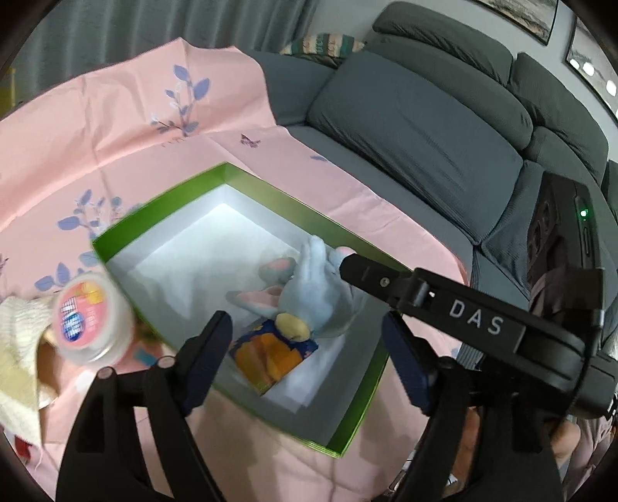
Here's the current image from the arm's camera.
Which one's further back, the spot at pixel column 161, row 228 or the spot at pixel column 140, row 94? Answer: spot at pixel column 140, row 94
Say whether the spot at pixel column 252, row 219 sits closer to the lens than the spot at pixel column 308, row 163 does. Answer: yes
I want the depth gap: how far behind the spot at pixel column 208, row 250 is the spot at pixel column 442, row 75 in metres? No need to be exact. Just the number. Answer: 0.25
In this image, is the spot at pixel column 429, row 293 over 0.04 meters away from the camera? Answer: yes
How far would I have to move to get from the spot at pixel column 208, row 250 to the spot at pixel column 429, row 293 in a straight line in metres? No need to be exact. Just the number. Answer: 0.26
